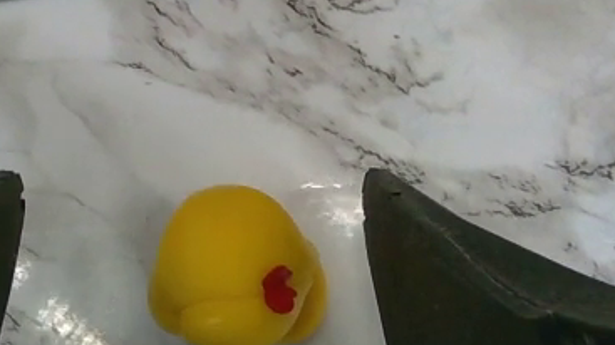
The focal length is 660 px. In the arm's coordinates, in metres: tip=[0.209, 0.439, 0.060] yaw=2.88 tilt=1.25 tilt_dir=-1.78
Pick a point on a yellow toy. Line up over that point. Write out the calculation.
Yellow toy: at (237, 283)
Going straight down, the gripper lands at: (190, 189)
Gap right in the image ≈ 0.011 m
Gap up in the image ≈ -0.022 m
Image right, in the arm's axes = (cos(yaw), sin(yaw)) = (cos(2.88), sin(2.88)) = (-0.966, 0.259)
Image up, in the arm's axes = (-sin(yaw), cos(yaw)) = (-0.259, -0.966)
Move = gap right × image right + gap up × image up = 0.011 × (-0.966, 0.259) + (-0.022) × (-0.259, -0.966) = (-0.005, 0.024) m
New position = tip + move = (0.209, 0.439) + (-0.005, 0.024) = (0.204, 0.463) m
Distance to move = √((-0.005)² + 0.024²) = 0.025 m
Lined up already (within 0.02 m)? 0.025 ≥ 0.02, so no
